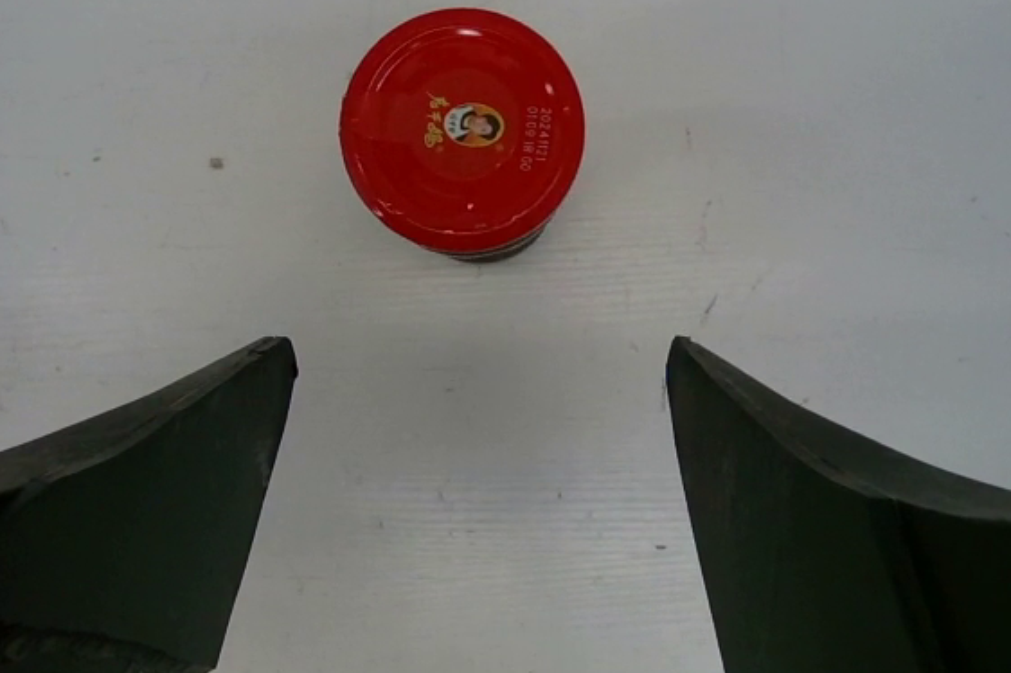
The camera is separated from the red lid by 7 in.
